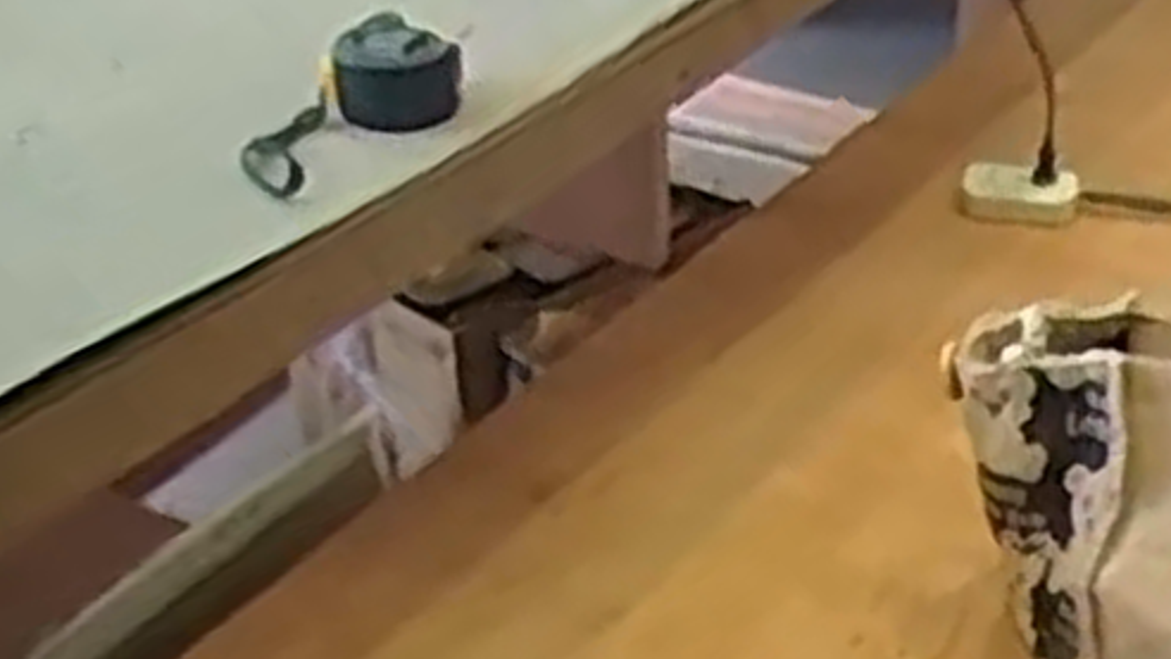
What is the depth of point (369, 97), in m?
0.789
